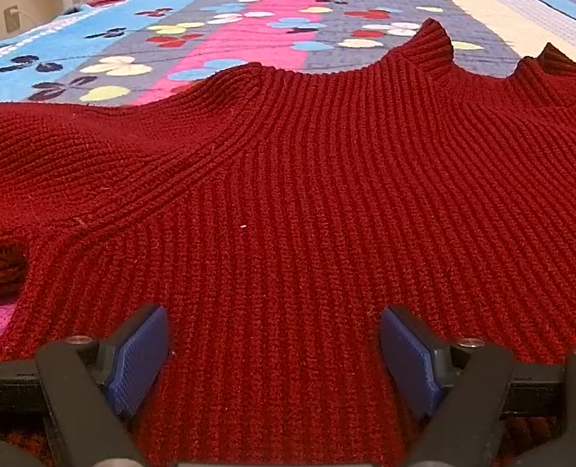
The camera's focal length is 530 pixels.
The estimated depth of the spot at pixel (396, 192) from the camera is 20.2 cm.
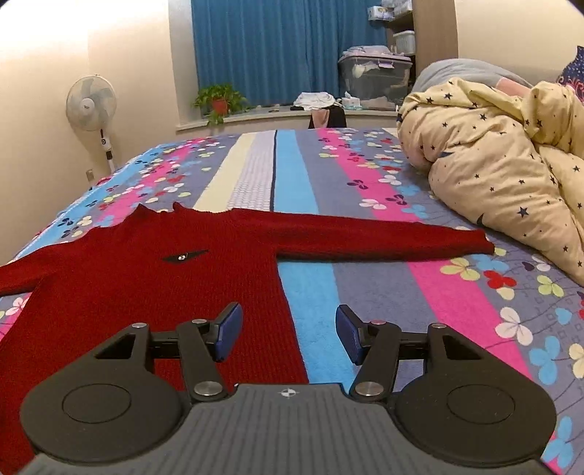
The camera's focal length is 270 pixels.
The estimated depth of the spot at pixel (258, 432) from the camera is 4.4 cm.
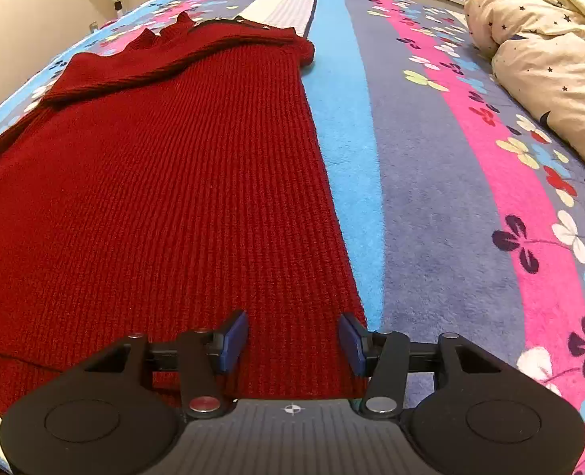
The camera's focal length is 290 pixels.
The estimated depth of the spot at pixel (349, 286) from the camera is 17.2 cm.
